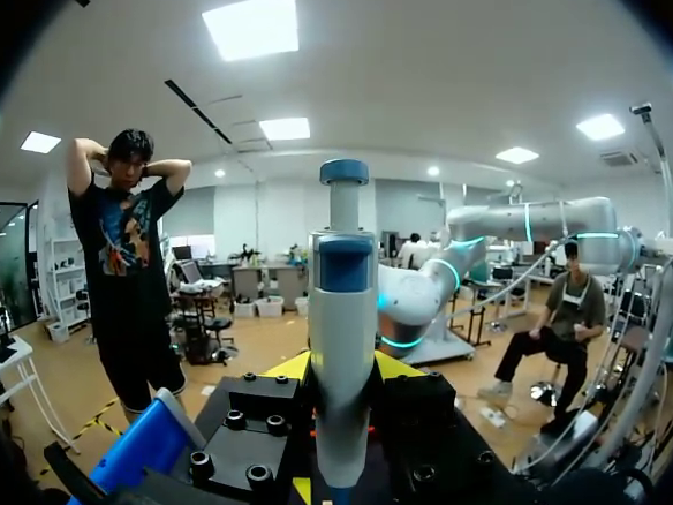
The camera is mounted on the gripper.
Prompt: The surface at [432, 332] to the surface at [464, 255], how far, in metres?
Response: Around 2.133 metres, point to point.

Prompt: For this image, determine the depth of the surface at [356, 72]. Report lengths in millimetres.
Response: Roughly 1700 millimetres from the viewpoint.

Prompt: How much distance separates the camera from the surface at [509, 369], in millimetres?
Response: That's 1329 millimetres.

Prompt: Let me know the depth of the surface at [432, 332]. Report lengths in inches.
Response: 94.6 inches, roughly.

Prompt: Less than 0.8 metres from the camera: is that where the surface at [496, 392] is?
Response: No.

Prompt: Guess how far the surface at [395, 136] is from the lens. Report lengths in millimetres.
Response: Roughly 3196 millimetres from the viewpoint.

